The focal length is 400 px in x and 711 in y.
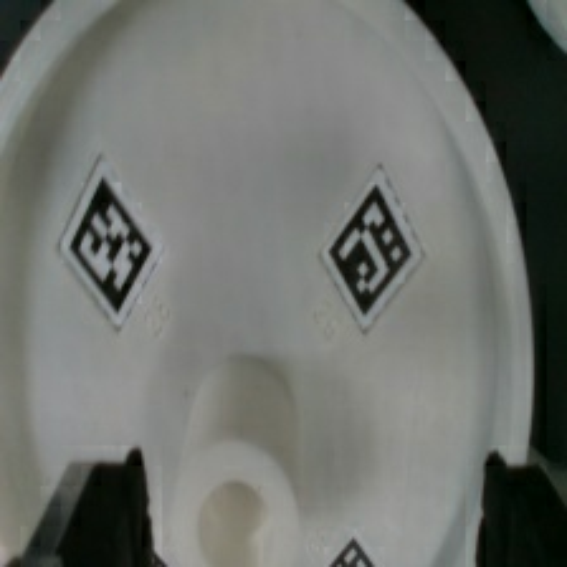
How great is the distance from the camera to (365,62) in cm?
11.5

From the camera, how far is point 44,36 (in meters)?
0.103

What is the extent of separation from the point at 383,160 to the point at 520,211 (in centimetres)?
5.1

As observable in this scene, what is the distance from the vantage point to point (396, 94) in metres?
0.118

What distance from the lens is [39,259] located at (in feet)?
0.444

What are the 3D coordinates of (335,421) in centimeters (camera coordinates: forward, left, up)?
(15.1, -1.8, -3.0)

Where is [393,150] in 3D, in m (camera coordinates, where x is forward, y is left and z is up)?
(0.123, -0.032, 0.022)

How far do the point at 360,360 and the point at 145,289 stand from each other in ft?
0.252

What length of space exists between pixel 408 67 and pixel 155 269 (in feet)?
0.287

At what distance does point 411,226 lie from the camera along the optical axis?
13.0cm

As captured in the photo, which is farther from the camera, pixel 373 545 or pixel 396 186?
pixel 373 545

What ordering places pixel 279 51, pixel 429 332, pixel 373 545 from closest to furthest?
pixel 279 51
pixel 429 332
pixel 373 545

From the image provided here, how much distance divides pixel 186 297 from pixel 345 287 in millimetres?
55

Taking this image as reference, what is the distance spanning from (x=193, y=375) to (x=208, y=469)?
2.8 cm

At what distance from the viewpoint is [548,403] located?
155 mm

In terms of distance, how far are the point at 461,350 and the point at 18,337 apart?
0.157 metres

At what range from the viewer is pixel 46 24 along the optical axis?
0.333 ft

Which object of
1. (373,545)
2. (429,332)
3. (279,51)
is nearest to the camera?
(279,51)

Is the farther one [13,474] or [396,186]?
[13,474]

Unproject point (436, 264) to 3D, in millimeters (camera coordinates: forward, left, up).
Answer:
(133, -49, 3)

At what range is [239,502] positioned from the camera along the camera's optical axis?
0.144 meters

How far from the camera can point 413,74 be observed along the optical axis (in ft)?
0.361

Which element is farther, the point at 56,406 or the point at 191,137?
the point at 56,406
